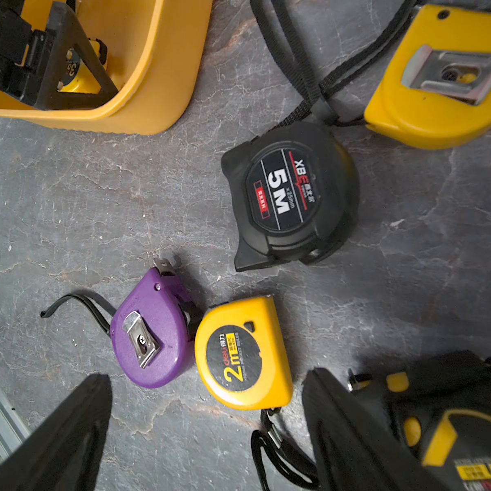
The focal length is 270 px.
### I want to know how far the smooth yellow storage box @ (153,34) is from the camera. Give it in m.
about 0.17 m

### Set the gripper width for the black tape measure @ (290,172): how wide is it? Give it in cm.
about 6 cm

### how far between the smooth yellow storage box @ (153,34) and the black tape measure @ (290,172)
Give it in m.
about 0.12 m

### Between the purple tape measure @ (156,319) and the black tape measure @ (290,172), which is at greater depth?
the purple tape measure

